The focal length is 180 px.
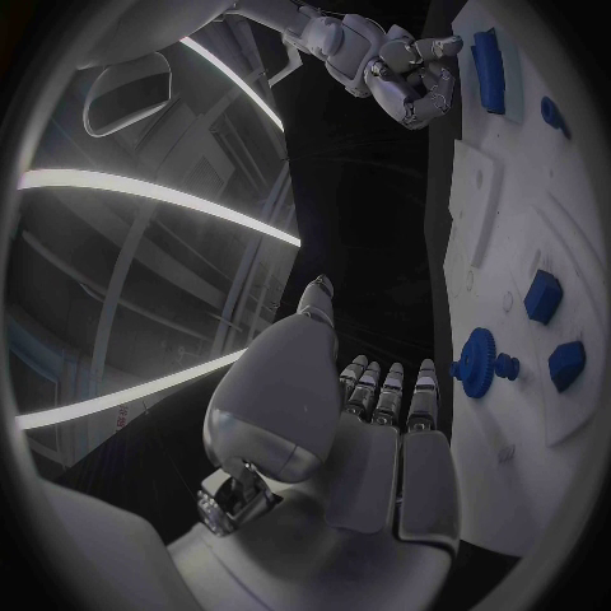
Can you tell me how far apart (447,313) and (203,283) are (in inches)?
92.32

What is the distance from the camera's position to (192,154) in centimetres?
144.2

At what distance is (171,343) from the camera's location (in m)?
1.74

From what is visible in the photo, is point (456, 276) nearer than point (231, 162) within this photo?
Yes

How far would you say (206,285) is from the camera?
2000mm

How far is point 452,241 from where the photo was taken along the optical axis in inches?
9.59

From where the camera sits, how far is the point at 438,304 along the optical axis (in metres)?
0.32

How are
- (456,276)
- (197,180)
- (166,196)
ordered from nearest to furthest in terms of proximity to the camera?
(456,276), (166,196), (197,180)

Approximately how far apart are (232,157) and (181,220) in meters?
1.00

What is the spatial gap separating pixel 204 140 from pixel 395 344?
261.6cm

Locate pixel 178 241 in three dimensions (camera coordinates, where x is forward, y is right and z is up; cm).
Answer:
(161.5, -149.6, 62.2)

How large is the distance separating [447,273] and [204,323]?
244.2cm

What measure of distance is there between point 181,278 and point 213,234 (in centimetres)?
59.4

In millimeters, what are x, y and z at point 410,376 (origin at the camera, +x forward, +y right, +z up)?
(857, 595, -316)

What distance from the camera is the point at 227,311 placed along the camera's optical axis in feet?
6.92

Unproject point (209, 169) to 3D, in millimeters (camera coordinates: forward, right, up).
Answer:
(1687, -1230, 1388)

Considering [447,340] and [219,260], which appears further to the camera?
[219,260]

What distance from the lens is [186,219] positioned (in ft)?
5.34

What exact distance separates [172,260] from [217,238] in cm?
61.6

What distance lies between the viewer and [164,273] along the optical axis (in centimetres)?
155.5

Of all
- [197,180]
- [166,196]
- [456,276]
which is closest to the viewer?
[456,276]

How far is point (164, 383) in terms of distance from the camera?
1.13 meters

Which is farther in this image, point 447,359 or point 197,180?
point 197,180
